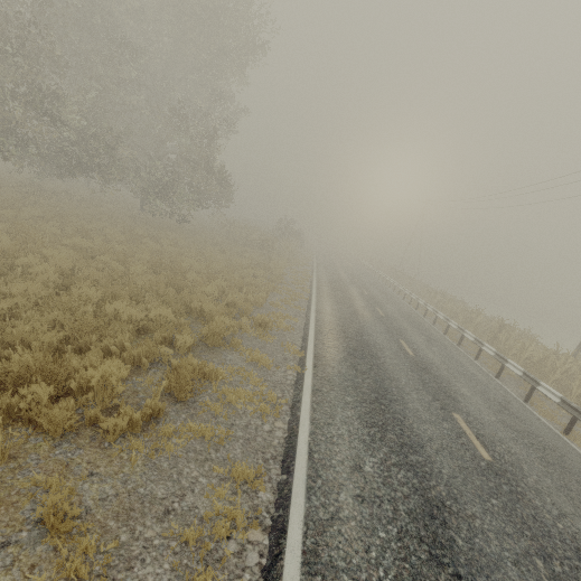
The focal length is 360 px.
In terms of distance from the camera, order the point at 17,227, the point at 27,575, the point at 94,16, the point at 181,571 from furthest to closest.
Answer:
the point at 94,16 > the point at 17,227 > the point at 181,571 > the point at 27,575

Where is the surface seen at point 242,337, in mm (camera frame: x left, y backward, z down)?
(1330, -9727, 1323)

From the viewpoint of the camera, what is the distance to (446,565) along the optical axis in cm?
394

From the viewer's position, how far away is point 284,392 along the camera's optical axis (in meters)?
7.35

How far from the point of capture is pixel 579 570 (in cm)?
453

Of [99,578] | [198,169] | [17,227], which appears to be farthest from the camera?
[198,169]

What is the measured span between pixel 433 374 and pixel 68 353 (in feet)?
32.1

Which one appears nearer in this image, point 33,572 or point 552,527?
point 33,572

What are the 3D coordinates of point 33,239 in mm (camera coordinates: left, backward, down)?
(8204, -11350, -1598)

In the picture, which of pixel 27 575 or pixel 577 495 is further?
pixel 577 495

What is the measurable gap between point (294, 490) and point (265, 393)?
2711mm

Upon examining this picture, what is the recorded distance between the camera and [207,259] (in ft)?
60.2

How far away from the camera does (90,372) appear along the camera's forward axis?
488 cm

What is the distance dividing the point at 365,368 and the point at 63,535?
25.6ft

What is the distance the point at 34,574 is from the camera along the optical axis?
9.13ft

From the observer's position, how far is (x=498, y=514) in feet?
16.9

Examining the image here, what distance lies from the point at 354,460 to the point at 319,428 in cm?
87

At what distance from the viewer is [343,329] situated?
43.1 ft

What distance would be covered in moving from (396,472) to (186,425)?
11.0 ft

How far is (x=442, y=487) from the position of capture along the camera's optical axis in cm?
539

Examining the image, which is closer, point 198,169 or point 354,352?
point 354,352

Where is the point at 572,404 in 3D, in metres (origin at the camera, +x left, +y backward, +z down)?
(-7.87, -9.99, 3.23)
